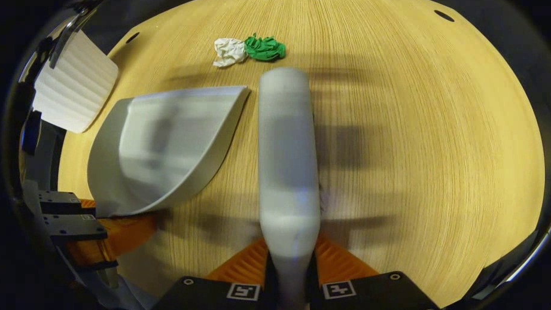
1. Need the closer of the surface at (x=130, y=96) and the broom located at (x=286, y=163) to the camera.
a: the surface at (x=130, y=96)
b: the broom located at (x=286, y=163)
b
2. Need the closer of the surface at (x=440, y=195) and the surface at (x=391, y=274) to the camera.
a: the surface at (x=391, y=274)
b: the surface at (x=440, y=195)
a
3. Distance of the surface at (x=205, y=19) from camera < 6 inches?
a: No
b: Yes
a
